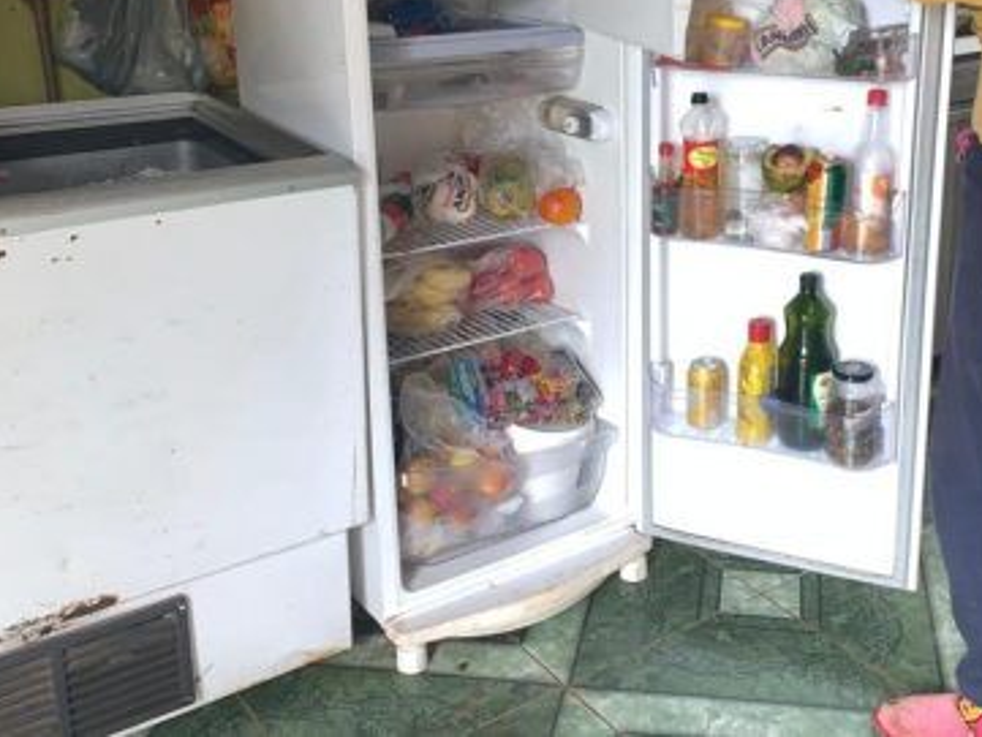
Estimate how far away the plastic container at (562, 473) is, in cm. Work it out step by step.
Endpoints: (538, 428), (538, 526)
True size ≈ 17.7 cm
Apparent size = 526 - 428 = 98 px
Focal length ≈ 1220 px
Distance = focal length * true size / apparent size = 1220 * 17.7 / 98 = 220.3 cm
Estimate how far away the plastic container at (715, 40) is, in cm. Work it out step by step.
Endpoints: (689, 40), (750, 40)
True size ≈ 9.7 cm
Apparent size = 750 - 689 = 61 px
Distance = focal length * true size / apparent size = 1220 * 9.7 / 61 = 194.0 cm
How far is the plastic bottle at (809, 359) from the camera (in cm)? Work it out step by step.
Endpoints: (817, 271), (795, 448)
True size ≈ 30.3 cm
Apparent size = sqrt((817 - 795)^2 + (448 - 271)^2) = 178 px
Distance = focal length * true size / apparent size = 1220 * 30.3 / 178 = 207.7 cm
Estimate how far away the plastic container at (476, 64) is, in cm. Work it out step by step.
Endpoints: (371, 73), (583, 48)
True size ≈ 34.6 cm
Apparent size = sqrt((583 - 371)^2 + (73 - 48)^2) = 213 px
Distance = focal length * true size / apparent size = 1220 * 34.6 / 213 = 198.2 cm
